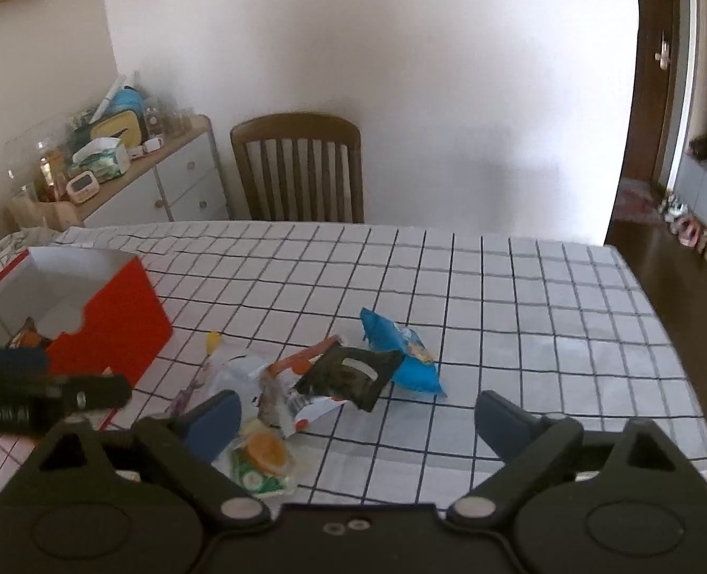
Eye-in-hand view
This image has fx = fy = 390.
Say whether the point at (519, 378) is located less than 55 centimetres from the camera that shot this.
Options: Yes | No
Yes
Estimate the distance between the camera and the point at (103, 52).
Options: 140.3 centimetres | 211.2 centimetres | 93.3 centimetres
93.3 centimetres
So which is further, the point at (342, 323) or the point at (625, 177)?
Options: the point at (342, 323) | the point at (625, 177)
the point at (625, 177)
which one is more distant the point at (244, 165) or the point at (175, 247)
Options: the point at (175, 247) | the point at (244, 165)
the point at (244, 165)
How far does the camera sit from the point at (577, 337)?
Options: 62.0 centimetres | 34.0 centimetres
34.0 centimetres
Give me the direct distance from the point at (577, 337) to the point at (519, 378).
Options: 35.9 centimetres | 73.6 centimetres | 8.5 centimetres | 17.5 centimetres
8.5 centimetres
